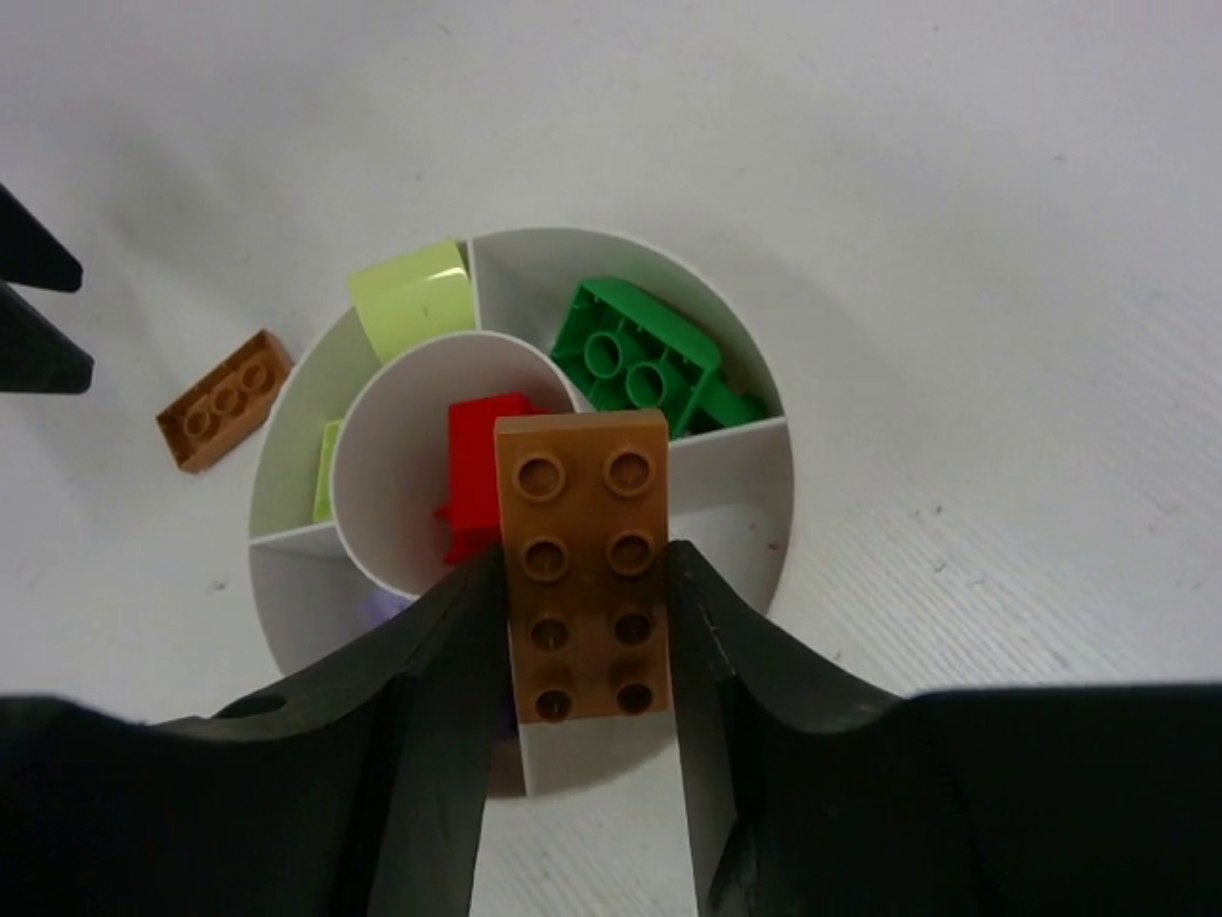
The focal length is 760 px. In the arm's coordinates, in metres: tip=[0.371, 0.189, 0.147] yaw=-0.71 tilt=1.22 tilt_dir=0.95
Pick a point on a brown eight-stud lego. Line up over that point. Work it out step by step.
Brown eight-stud lego: at (583, 564)
Where the gripper would land: (588, 561)
Offset right in the picture ≈ 0.000 m
Offset up in the picture ≈ -0.001 m
Picture right, in the arm's axes = (cos(yaw), sin(yaw)) = (cos(-0.71), sin(-0.71)) = (0.758, -0.652)
Picture up, in the arm's axes = (-sin(yaw), cos(yaw)) = (0.652, 0.758)
Move = offset right × picture right + offset up × picture up = 0.000 × (0.758, -0.652) + (-0.001) × (0.652, 0.758) = (-0.001, -0.001) m
Goal = tip + move = (0.371, 0.189) + (-0.001, -0.001) = (0.370, 0.188) m
Distance to move = √((-0.001)² + (-0.001)²) = 0.001 m
Already lined up (within 0.02 m)? 0.001 < 0.02, so yes
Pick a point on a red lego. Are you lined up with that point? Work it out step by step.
Red lego: at (476, 459)
Where the gripper would land: (588, 561)
Offset right in the picture ≈ -0.030 m
Offset up in the picture ≈ 0.028 m
Picture right, in the arm's axes = (cos(yaw), sin(yaw)) = (cos(-0.71), sin(-0.71)) = (0.758, -0.652)
Picture up, in the arm's axes = (-sin(yaw), cos(yaw)) = (0.652, 0.758)
Move = offset right × picture right + offset up × picture up = -0.030 × (0.758, -0.652) + 0.028 × (0.652, 0.758) = (-0.004, 0.041) m
Goal = tip + move = (0.371, 0.189) + (-0.004, 0.041) = (0.367, 0.230) m
Distance to move = √((-0.004)² + 0.041²) = 0.041 m
Lined up (within 0.02 m)? 0.041 ≥ 0.02, so no
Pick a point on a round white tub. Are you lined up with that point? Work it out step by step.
Round white tub: at (571, 237)
Where the gripper would land: (588, 561)
Offset right in the picture ≈ -0.012 m
Offset up in the picture ≈ 0.095 m
Picture right, in the arm's axes = (cos(yaw), sin(yaw)) = (cos(-0.71), sin(-0.71)) = (0.758, -0.652)
Picture up, in the arm's axes = (-sin(yaw), cos(yaw)) = (0.652, 0.758)
Move = offset right × picture right + offset up × picture up = -0.012 × (0.758, -0.652) + 0.095 × (0.652, 0.758) = (0.053, 0.080) m
Goal = tip + move = (0.371, 0.189) + (0.053, 0.080) = (0.424, 0.269) m
Distance to move = √(0.053² + 0.080²) = 0.096 m
Lined up (within 0.02 m)? 0.096 ≥ 0.02, so no
